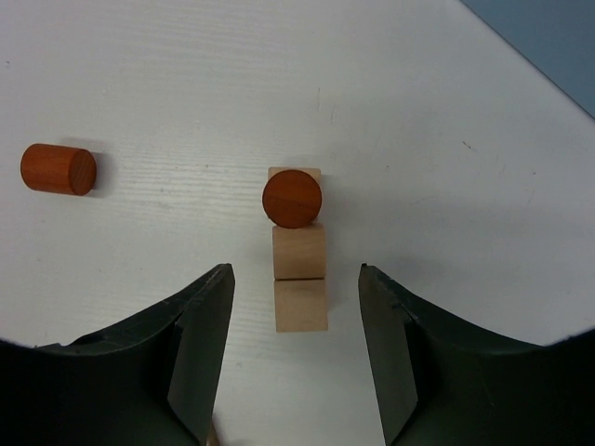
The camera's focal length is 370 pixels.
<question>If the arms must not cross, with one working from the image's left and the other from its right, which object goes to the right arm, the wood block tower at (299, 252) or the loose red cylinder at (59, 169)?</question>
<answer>the wood block tower</answer>
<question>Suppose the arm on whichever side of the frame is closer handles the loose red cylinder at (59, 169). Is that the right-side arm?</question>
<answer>no</answer>
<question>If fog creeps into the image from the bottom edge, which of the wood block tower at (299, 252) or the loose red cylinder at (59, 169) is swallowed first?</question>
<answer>the wood block tower</answer>
